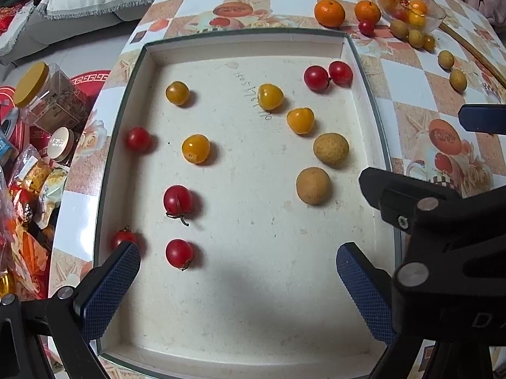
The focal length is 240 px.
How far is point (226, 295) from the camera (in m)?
0.155
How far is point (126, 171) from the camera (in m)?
0.187
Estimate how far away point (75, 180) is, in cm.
20.6
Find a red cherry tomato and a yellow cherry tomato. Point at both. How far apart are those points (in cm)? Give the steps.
Red cherry tomato: pixel (180, 252), depth ≈ 15.2 cm
Yellow cherry tomato: pixel (195, 149), depth ≈ 17.5 cm
Difference in the image plane ≈ 7.3 cm
Depth difference = 17.5 − 15.2 = 2.3 cm
Distance = √(difference in the image plane² + depth difference²) = √(7.3² + 2.3²) = 7.7 cm
